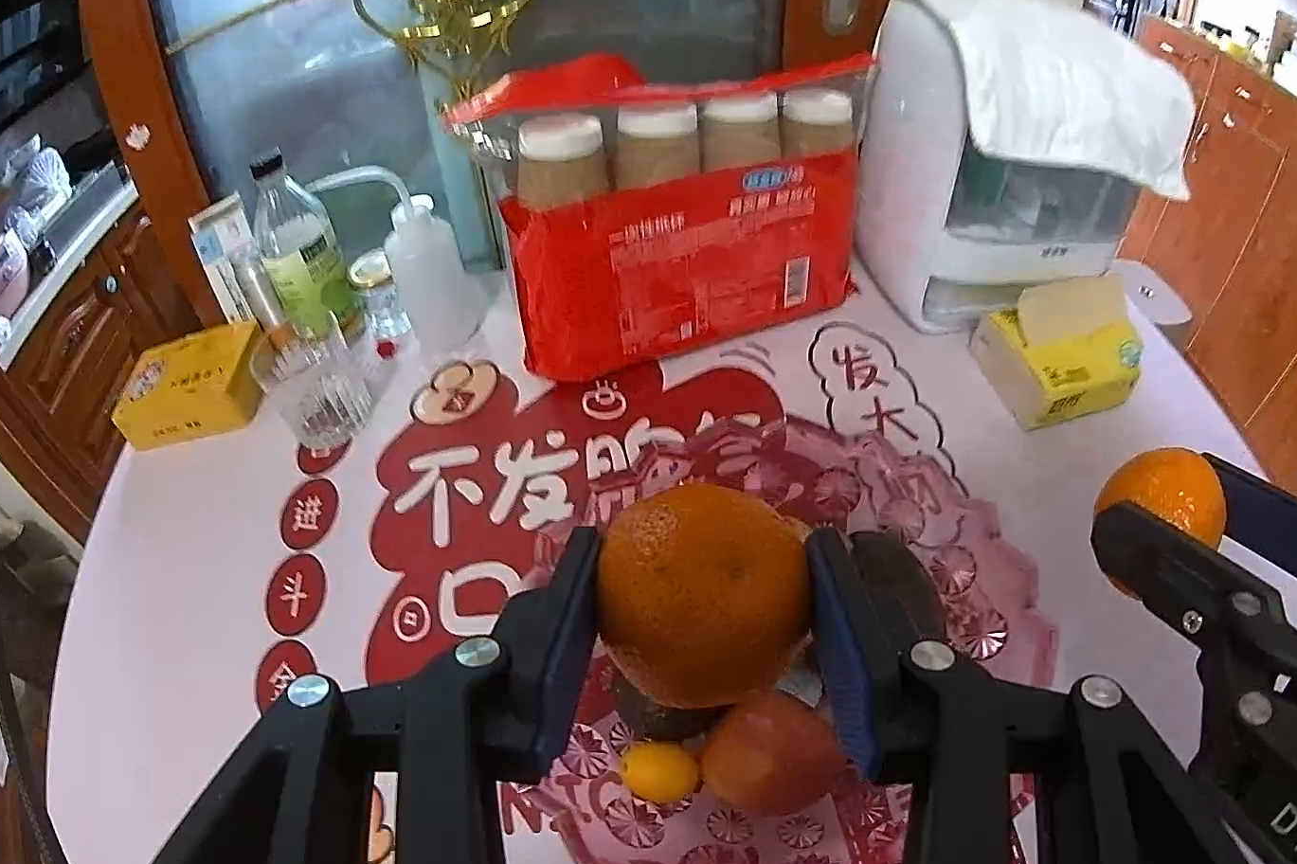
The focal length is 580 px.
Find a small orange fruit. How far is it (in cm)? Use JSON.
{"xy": [701, 582], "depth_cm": 9.7}
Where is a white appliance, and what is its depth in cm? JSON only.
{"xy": [1075, 116], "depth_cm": 32.3}
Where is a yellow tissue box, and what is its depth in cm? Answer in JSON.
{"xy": [1065, 355], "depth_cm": 40.3}
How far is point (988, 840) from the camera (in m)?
0.043
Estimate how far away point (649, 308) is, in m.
0.423
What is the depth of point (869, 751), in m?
0.066
